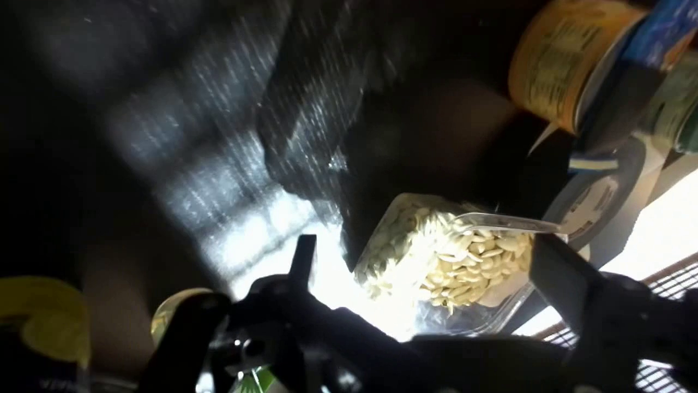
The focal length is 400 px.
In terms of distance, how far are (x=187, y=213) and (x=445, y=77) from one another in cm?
18.8

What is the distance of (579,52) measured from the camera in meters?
0.25

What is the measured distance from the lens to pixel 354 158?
0.27 m

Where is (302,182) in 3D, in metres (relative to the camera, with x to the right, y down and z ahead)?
(-0.033, -0.011, 0.264)

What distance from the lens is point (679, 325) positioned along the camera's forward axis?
11.0 centimetres

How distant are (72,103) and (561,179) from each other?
1.145ft

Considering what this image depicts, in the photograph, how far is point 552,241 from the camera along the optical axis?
0.15 m

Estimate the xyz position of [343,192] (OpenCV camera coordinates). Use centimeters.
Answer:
(-0.6, -0.5, 28.8)

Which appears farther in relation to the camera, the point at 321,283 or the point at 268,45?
the point at 321,283

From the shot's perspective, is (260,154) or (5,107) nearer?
(5,107)

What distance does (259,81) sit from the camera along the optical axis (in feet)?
0.69

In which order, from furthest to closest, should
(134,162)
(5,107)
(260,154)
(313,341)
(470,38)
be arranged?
(470,38)
(260,154)
(134,162)
(5,107)
(313,341)

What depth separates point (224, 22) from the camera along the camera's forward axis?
0.19m

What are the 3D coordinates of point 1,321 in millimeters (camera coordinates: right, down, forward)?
(-153, 53, 175)

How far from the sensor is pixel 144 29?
17.1 centimetres

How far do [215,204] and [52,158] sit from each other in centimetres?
8.3

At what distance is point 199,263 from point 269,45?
145mm

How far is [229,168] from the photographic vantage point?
0.23 m

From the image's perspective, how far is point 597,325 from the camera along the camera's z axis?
0.300 ft

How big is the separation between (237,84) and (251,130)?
0.092 ft

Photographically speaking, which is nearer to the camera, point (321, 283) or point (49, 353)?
point (49, 353)

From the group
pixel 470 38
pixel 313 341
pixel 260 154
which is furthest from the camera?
pixel 470 38
